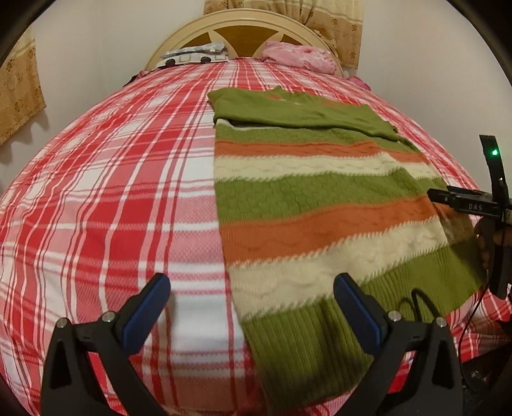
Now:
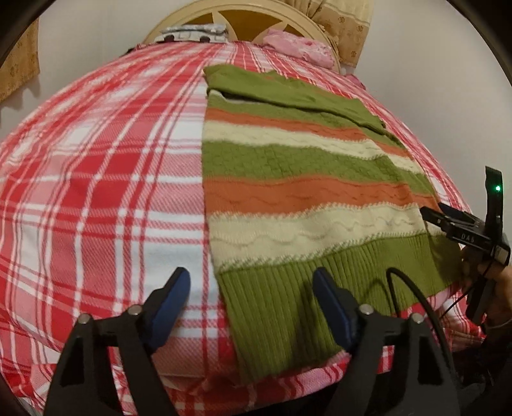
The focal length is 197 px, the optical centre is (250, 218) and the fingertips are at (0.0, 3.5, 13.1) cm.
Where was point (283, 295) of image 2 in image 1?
[306, 337]
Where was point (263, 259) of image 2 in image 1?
[286, 305]
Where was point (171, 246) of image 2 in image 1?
[194, 297]
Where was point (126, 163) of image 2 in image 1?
[140, 210]
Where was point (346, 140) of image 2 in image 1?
[360, 157]
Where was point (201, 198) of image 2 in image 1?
[219, 246]
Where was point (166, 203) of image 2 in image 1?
[185, 253]
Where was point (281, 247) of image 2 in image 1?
[303, 290]
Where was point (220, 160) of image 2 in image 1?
[235, 202]
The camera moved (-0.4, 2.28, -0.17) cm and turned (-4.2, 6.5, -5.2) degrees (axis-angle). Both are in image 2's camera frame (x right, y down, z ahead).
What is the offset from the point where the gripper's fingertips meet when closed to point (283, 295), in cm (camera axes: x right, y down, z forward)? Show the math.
Same point in image 1: (306, 337)
Lens distortion: too large to triangulate
Depth by eye ≈ 12.0 cm
Right of the camera ≈ 2.1 cm
Down from the camera ≈ 5.0 cm
From the fingertips = (right, down, depth) - fingertips = (2.1, 5.0, 12.0) - (0.0, 3.5, 13.1) = (2.1, 1.5, -1.1) cm
Would closing now pinch that exact spot? maybe
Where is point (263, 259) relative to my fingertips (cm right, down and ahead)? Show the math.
Same point in image 1: (286, 305)
Lens distortion: too large to triangulate
Depth by eye ≈ 12.9 cm
Right of the camera = (x - centre x) · depth / focal length = (263 - 250) · 12.9 / 197 = 0.9 cm
Down from the camera = (y - centre y) · depth / focal length = (259 - 218) · 12.9 / 197 = 2.7 cm
From the fingertips = (right, down, depth) - fingertips = (0.9, 2.7, 12.9) - (0.0, 3.5, 13.1) = (0.9, -0.8, -0.2) cm
Would closing now pinch that exact spot? yes
